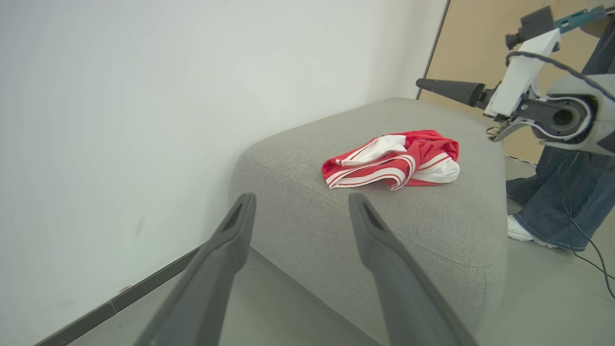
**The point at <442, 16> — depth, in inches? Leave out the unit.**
59.1

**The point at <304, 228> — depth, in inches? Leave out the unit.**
16.9

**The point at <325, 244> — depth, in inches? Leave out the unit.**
16.0

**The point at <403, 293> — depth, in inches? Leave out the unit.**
2.6

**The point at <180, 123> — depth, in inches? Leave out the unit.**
18.1

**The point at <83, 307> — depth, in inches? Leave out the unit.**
17.5

